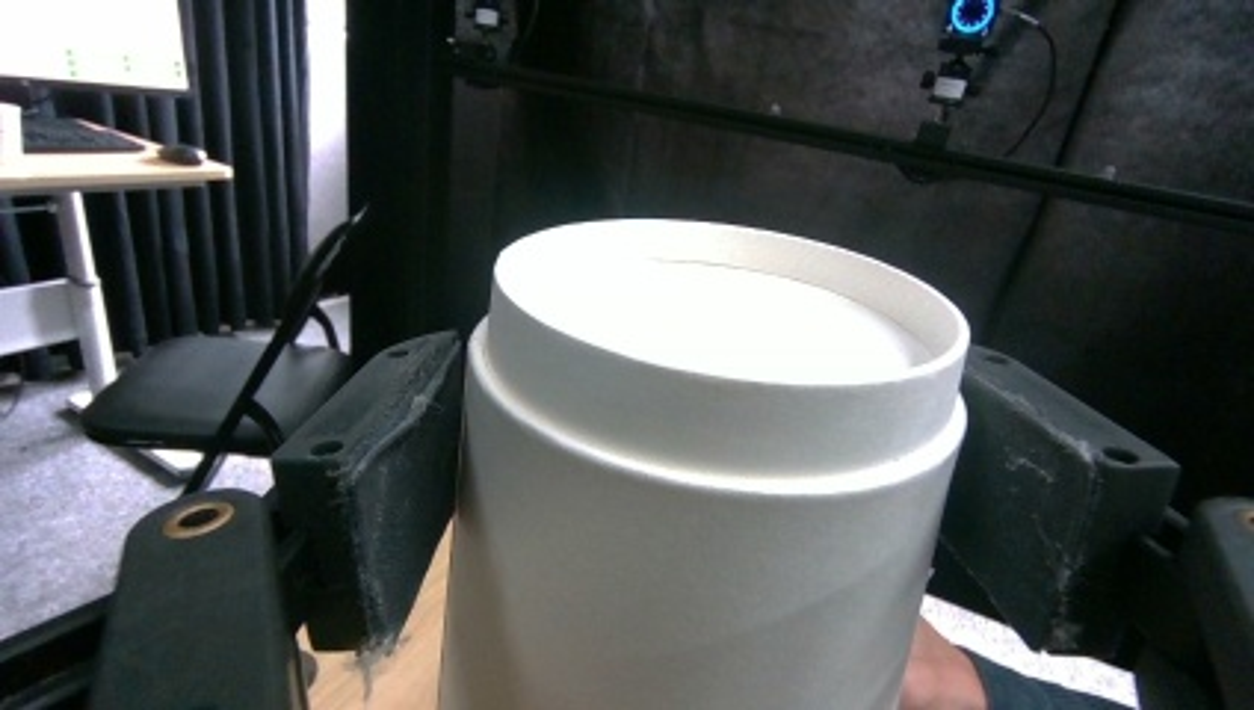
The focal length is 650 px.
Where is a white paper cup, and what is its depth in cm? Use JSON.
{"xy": [717, 415], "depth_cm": 6.3}
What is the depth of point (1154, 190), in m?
0.904
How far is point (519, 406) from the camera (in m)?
0.073
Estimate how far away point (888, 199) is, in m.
1.149
